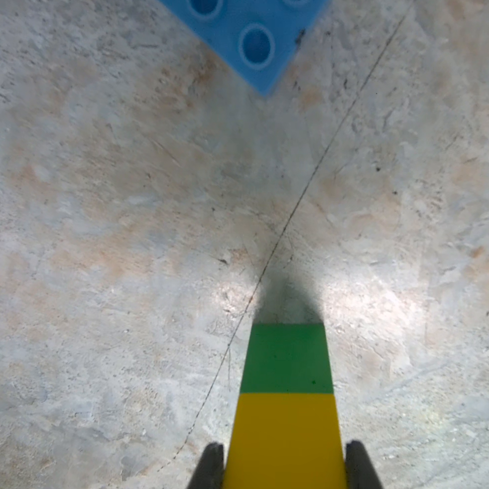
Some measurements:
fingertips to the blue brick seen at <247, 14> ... 11.3 centimetres
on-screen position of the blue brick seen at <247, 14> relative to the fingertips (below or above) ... above
